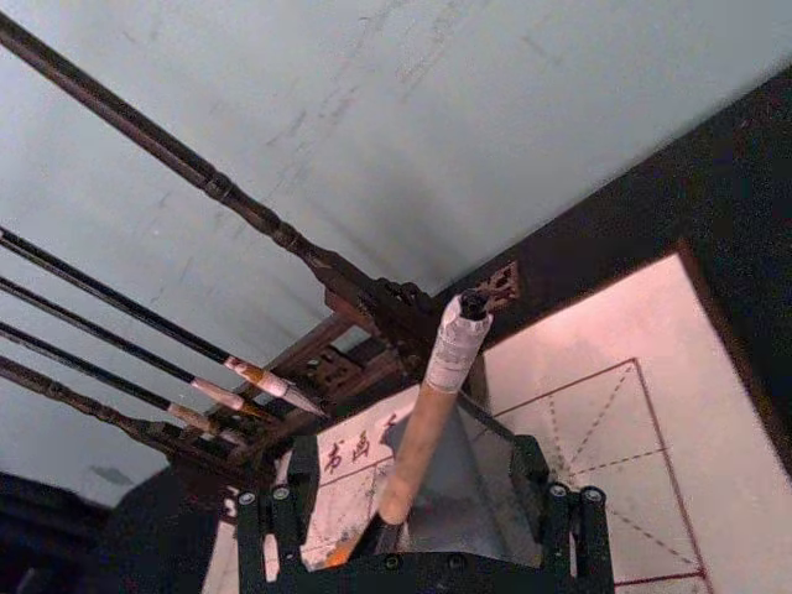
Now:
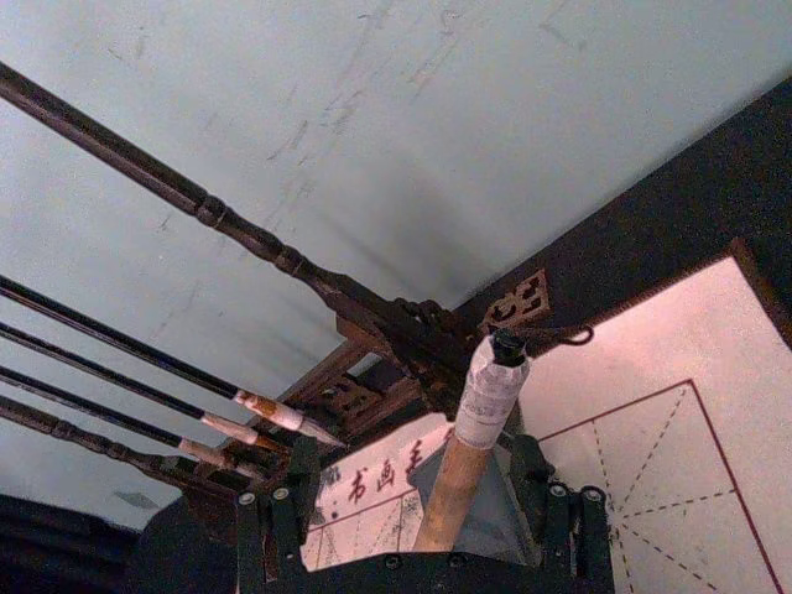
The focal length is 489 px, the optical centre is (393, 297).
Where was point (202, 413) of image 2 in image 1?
[192, 378]
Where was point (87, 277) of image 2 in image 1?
[82, 248]
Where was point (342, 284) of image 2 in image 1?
[332, 260]
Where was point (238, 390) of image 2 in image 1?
[229, 356]
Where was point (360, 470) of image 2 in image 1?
[337, 443]
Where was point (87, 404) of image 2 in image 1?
[82, 363]
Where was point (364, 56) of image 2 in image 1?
[362, 55]
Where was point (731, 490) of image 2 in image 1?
[660, 450]
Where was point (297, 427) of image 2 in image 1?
[282, 394]
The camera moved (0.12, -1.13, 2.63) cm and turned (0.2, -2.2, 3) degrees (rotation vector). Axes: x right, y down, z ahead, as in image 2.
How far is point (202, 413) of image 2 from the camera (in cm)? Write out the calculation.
In image 1: (192, 378)
Lens distortion: small
Corrected for the turn = (192, 378) rotated by (-0.2, 2.2, -3) degrees = (218, 388)
Parallax in y = 388 − 413 = -25 px
Pixels from centre = 388 − 297 = 91 px
Depth = (focal length × move down − pixels from centre × move ahead) ÷ parallax = (489 × (-1.13) − 91 × 2.63) ÷ (-25) = (-552.57 − 239.33) ÷ (-25) = -791.9 ÷ (-25) = 31.7 cm
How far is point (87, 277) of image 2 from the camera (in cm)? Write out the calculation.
In image 1: (82, 248)
Lens distortion: small
Corrected for the turn = (82, 248) rotated by (-0.2, 2.2, -3) degrees = (106, 266)
Parallax in x = 106 − 87 = 19 px
Pixels from centre = 106 − 393 = -287 px
Depth = (focal length × move right − pixels from centre × move ahead) ÷ parallax = (489 × 0.12 − (-287) × 2.63) ÷ 19 = (58.68 − (-754.81)) ÷ 19 = 813.49 ÷ 19 = 42.8 cm
